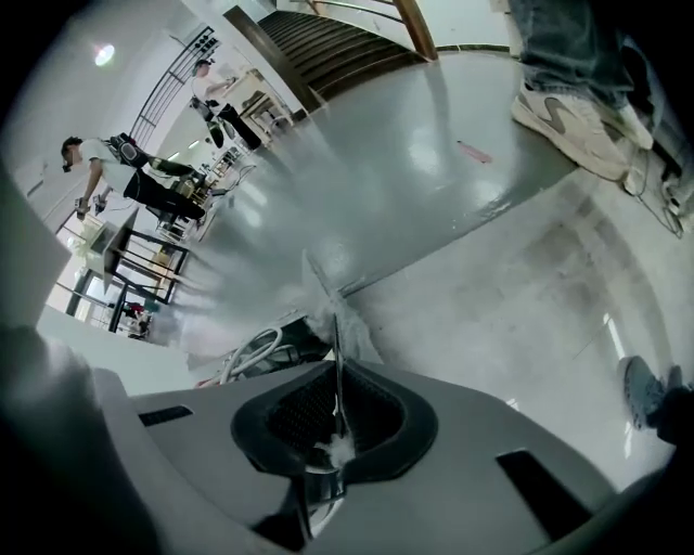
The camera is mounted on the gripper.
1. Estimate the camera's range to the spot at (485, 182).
21.2cm
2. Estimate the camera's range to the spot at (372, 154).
38.4cm
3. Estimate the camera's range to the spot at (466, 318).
16.9cm
